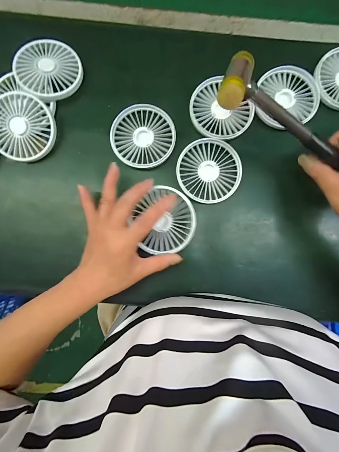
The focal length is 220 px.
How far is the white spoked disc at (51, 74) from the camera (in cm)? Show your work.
Opposite edges: (11, 69), (83, 69)
Actual size ≈ 10.0 cm
Size in the image = 83 - 11 = 72 px
Distance from the camera = focal length × actual size / size in the image = 220 × 10.0 / 72 = 30.6 cm
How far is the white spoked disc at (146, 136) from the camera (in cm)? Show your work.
Opposite edges: (109, 136), (176, 136)
Actual size ≈ 9.3 cm
Size in the image = 176 - 109 = 67 px
Distance from the camera = focal length × actual size / size in the image = 220 × 9.3 / 67 = 30.5 cm
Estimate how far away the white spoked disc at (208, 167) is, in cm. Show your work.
Opposite edges: (175, 171), (242, 171)
Actual size ≈ 9.4 cm
Size in the image = 242 - 175 = 67 px
Distance from the camera = focal length × actual size / size in the image = 220 × 9.4 / 67 = 30.9 cm
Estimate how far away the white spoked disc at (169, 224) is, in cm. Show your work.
Opposite edges: (160, 185), (160, 254)
Actual size ≈ 9.2 cm
Size in the image = 254 - 185 = 69 px
Distance from the camera = focal length × actual size / size in the image = 220 × 9.2 / 69 = 29.3 cm
